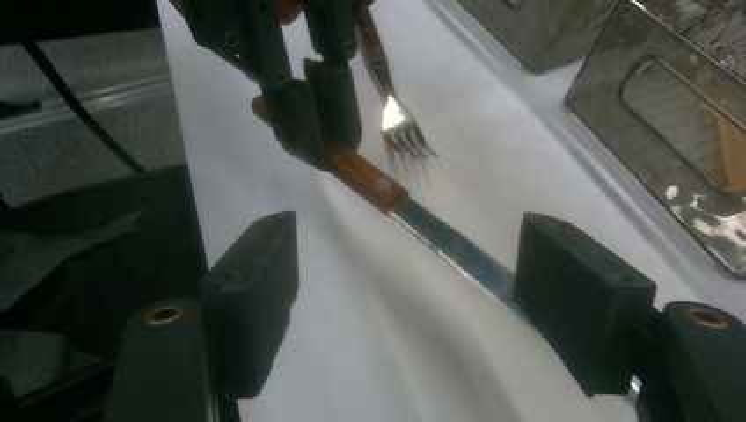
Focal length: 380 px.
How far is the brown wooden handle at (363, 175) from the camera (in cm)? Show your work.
Real size ≈ 1.3 cm
Edge pixels: (354, 188), (372, 164)
Size in the image = √((372 - 354)² + (188 - 164)²) = 30 px
Distance = focal length · real size / size in the image = 380 · 1.3 / 30 = 16.5 cm
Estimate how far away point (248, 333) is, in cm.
6.7
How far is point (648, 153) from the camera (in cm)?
21.9
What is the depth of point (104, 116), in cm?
113.8
